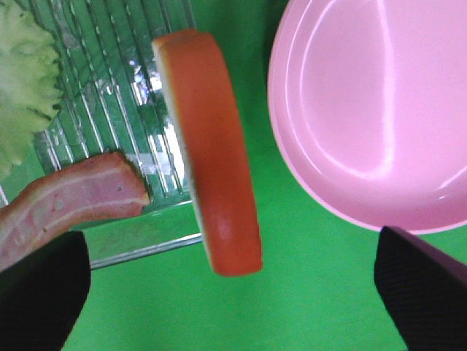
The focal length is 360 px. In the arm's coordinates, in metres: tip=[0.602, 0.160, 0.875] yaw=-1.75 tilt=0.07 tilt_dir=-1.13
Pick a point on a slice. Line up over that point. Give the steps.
Slice: pixel (197, 85)
Where the gripper would land: (230, 243)
Error right in the picture ≈ -0.011 m
Error up in the picture ≈ 0.054 m
Picture right, in the arm's axes = (cos(yaw), sin(yaw)) = (cos(-1.75), sin(-1.75)) = (-0.178, -0.984)
Picture up, in the arm's axes = (-sin(yaw), cos(yaw)) = (0.984, -0.178)
Move = error right × picture right + error up × picture up = -0.011 × (-0.178, -0.984) + 0.054 × (0.984, -0.178) = (0.055, 0.001) m
Goal = tip + move = (0.602, 0.160) + (0.055, 0.001) = (0.657, 0.161) m
Length of the move = √(0.055² + 0.001²) = 0.055 m
Already lined up (within 0.02 m)? 0.055 ≥ 0.02, so no
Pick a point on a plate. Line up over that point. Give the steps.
Plate: pixel (367, 80)
Where the gripper would land: (230, 243)
Error right in the picture ≈ 0.100 m
Error up in the picture ≈ 0.043 m
Picture right, in the arm's axes = (cos(yaw), sin(yaw)) = (cos(-1.75), sin(-1.75)) = (-0.178, -0.984)
Picture up, in the arm's axes = (-sin(yaw), cos(yaw)) = (0.984, -0.178)
Move = error right × picture right + error up × picture up = 0.100 × (-0.178, -0.984) + 0.043 × (0.984, -0.178) = (0.025, -0.106) m
Goal = tip + move = (0.602, 0.160) + (0.025, -0.106) = (0.627, 0.054) m
Length of the move = √(0.025² + (-0.106)²) = 0.109 m
Already lined up (within 0.02 m)? 0.109 ≥ 0.02, so no
